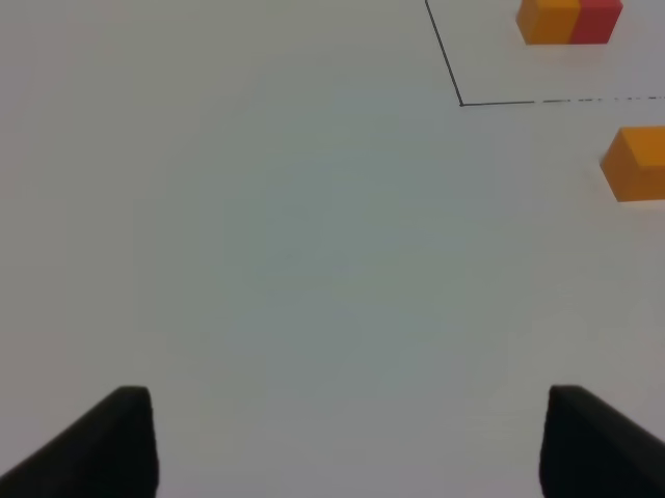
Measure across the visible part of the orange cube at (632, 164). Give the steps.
Real size ≈ 5.2 cm
Edge pixels: (632, 127), (632, 200)
Apparent size = 200 - 127 = 73 px
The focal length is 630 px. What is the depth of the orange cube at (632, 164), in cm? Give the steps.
Depth = focal length * real size / apparent size = 630 * 5.2 / 73 = 44.9 cm
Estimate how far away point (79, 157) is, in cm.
47.3
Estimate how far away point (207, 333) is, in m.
0.383
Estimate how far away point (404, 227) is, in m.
0.438
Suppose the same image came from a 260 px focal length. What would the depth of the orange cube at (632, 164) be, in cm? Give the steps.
Depth = focal length * real size / apparent size = 260 * 5.2 / 73 = 18.5 cm
